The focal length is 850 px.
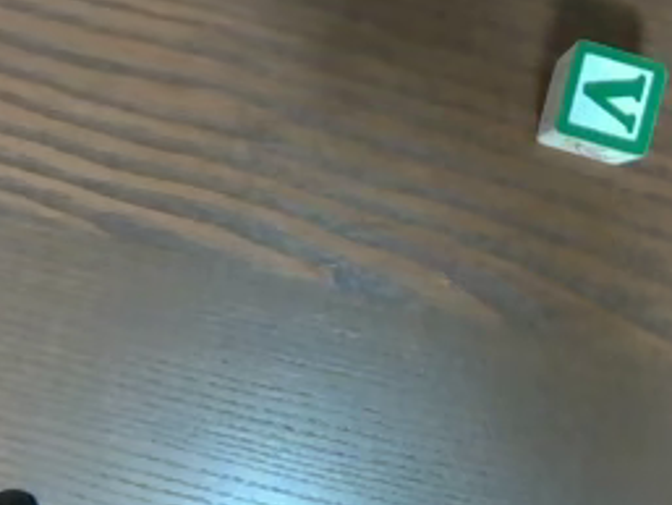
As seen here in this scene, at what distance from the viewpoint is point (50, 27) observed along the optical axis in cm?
29.5

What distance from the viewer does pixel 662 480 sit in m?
0.28

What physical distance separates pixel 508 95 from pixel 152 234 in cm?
12.9

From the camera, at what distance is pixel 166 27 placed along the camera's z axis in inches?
11.52

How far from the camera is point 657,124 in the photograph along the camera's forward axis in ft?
0.93

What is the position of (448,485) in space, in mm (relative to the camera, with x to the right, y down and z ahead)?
(39, 80, 290)

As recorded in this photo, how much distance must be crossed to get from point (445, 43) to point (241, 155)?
0.258 feet

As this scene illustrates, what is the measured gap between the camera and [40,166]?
296mm

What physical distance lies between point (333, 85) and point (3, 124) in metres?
0.11

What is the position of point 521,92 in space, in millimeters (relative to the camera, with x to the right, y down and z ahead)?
(64, -55, 285)

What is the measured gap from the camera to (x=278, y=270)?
11.49 inches

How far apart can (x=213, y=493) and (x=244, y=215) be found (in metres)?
0.09

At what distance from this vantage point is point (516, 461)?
0.946 feet

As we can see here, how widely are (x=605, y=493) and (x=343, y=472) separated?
0.09 metres

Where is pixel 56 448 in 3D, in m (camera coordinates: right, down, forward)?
(-0.092, 0.065, 0.298)

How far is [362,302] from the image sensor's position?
0.953ft

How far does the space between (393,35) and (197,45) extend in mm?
66

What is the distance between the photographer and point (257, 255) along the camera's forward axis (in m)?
0.29
